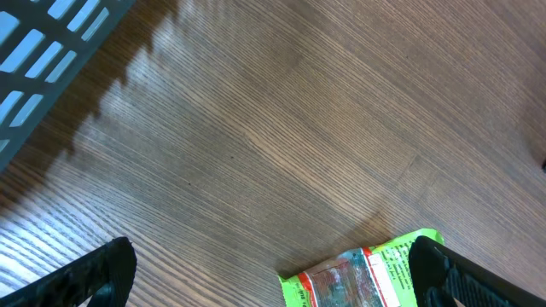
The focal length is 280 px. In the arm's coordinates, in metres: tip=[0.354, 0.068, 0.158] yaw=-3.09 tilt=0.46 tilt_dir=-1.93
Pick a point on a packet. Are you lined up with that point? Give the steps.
Packet: pixel (363, 278)
Going straight down, the gripper lands at: (237, 183)
Error right in the image ~ 0.120 m
Error up in the image ~ -0.092 m
Image right, in the arm's axes = (cos(yaw), sin(yaw)) = (cos(-3.09), sin(-3.09)) = (-0.999, -0.052)
Image up, in the arm's axes = (-sin(yaw), cos(yaw)) = (0.052, -0.999)
Move = error right * image right + error up * image up = 0.120 * (-0.999, -0.052) + (-0.092) * (0.052, -0.999) = (-0.125, 0.086) m
Goal = tip + move = (0.354, 0.068) + (-0.125, 0.086) = (0.229, 0.154) m
Distance to move = sqrt((-0.125)**2 + 0.086**2) = 0.152 m
Lined up (within 0.02 m)? 0.152 >= 0.02, so no
